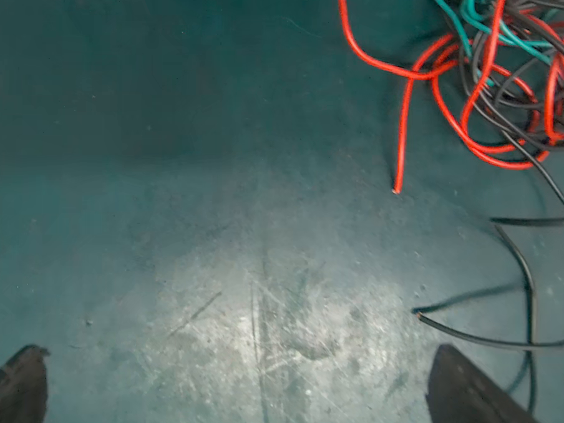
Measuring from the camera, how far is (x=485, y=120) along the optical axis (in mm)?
259

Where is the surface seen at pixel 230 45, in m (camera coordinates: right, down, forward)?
(-0.029, -0.086, 0.220)

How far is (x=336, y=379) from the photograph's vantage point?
0.26 meters

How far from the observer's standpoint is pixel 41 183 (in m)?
0.21

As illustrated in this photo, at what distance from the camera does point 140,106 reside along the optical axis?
21.3 cm

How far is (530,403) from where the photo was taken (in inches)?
11.17

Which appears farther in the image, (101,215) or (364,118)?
(364,118)

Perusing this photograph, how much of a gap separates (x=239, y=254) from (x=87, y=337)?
0.09 metres

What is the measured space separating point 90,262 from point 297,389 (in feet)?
0.42

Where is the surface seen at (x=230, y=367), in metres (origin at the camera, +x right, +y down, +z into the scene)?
(-0.029, 0.076, 0.240)

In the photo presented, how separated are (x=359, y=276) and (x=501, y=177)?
0.10m

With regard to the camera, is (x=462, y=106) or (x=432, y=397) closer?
(x=432, y=397)

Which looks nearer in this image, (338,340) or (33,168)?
(33,168)

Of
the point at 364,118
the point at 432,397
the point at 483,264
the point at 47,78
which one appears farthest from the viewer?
the point at 483,264

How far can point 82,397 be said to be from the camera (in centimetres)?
22.4

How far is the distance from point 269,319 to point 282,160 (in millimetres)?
81

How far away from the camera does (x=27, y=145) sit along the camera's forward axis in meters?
0.20

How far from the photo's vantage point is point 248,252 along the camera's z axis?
0.773 ft

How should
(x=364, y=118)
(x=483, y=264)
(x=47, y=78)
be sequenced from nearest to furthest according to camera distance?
(x=47, y=78), (x=364, y=118), (x=483, y=264)

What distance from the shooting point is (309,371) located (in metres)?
0.25

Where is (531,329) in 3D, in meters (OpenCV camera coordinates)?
(0.144, 0.061, 0.279)

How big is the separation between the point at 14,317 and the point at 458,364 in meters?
0.21

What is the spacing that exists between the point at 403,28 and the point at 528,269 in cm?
15.2
